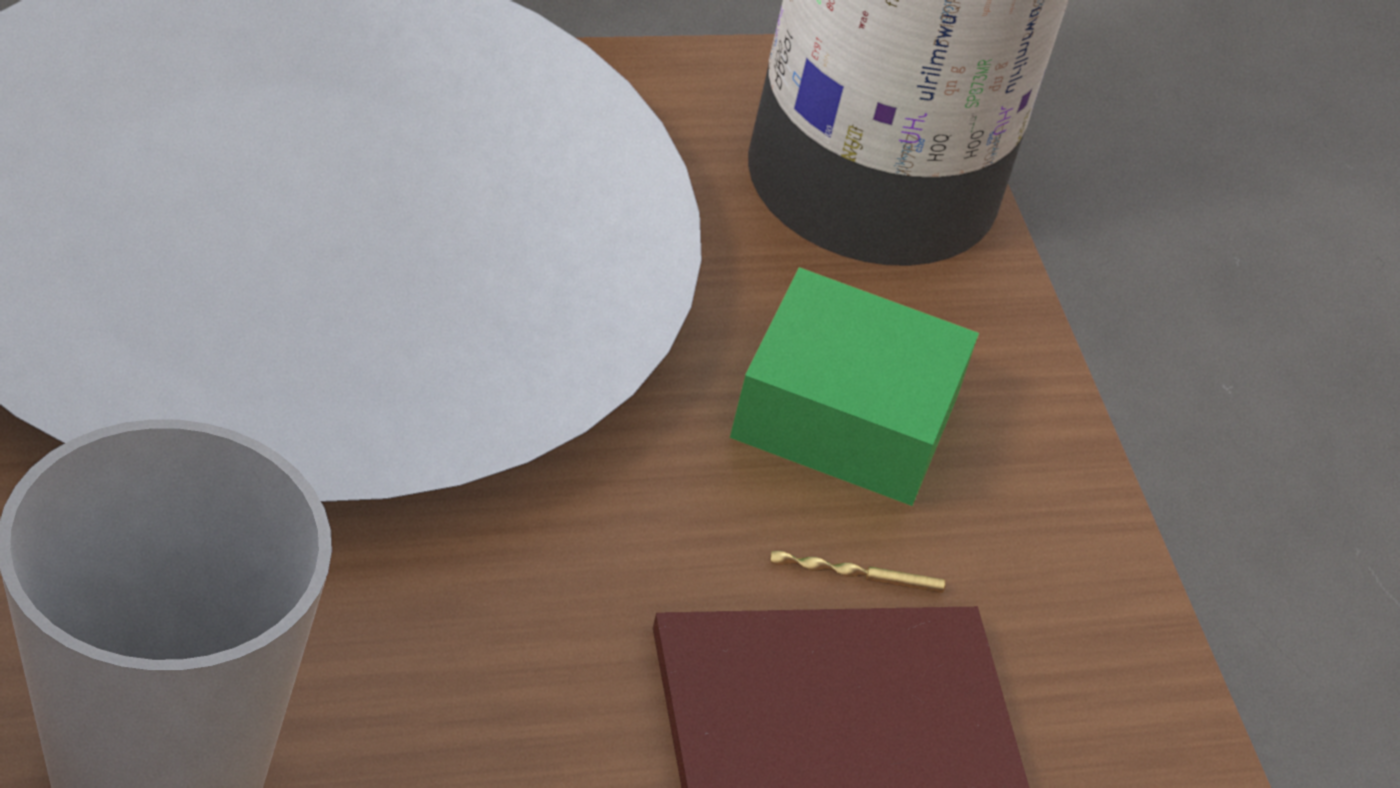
The distance from the camera to the plate near (332, 230) is 861 millimetres.
The distance from the camera to the cup near (162, 586) is 703 millimetres.
The distance from the camera to the block near (853, 386) is 817 millimetres.
The distance from the camera to the spot at (725, 502) is 814 millimetres.
The distance from the camera to the spot at (836, 273) is 892 millimetres.
The distance from the camera to the spot at (425, 368) is 826 millimetres.
The direct distance between the cup near (162, 586) and the plate near (332, 230) works out to 189 millimetres.
